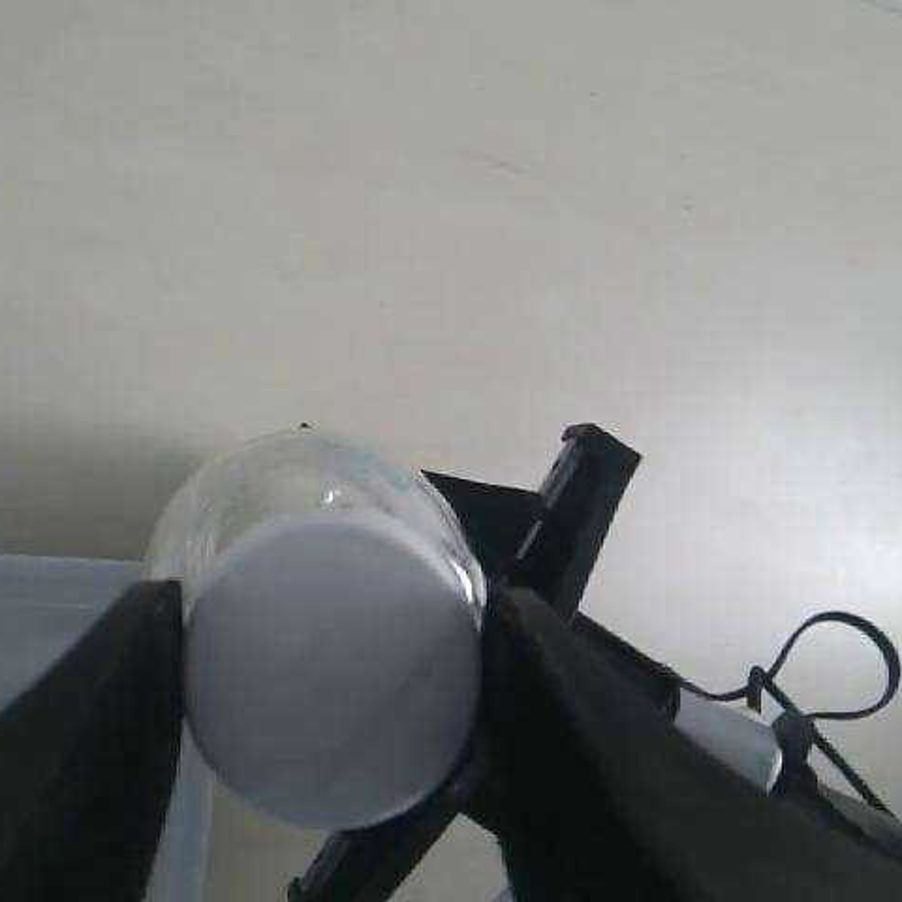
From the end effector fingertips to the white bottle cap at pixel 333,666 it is 2.1 centimeters.
